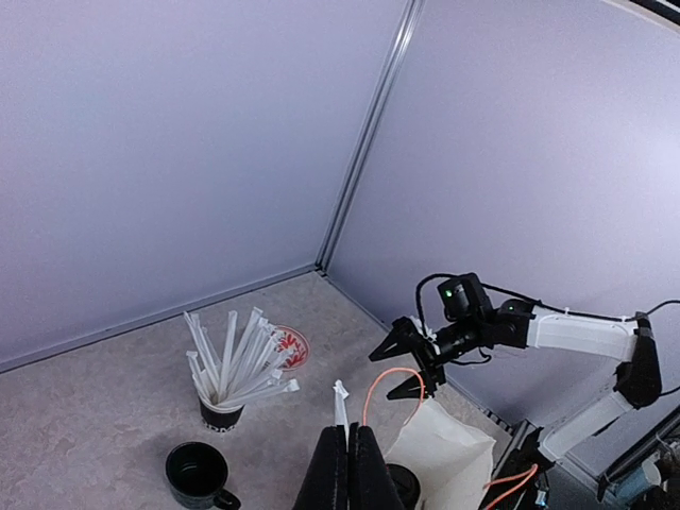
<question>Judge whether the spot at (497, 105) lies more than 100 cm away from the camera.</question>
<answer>no</answer>
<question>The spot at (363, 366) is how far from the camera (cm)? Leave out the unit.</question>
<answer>83.6</answer>
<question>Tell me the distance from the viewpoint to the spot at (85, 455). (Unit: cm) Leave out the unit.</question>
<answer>44.7</answer>
